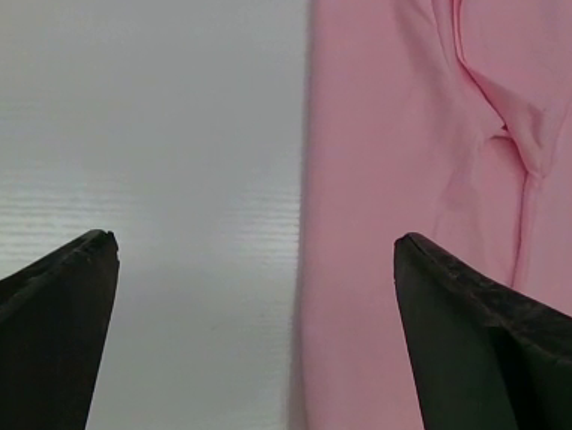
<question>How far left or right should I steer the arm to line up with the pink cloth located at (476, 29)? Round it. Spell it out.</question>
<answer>fourteen centimetres right</answer>
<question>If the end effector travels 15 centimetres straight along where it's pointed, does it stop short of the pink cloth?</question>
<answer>yes</answer>
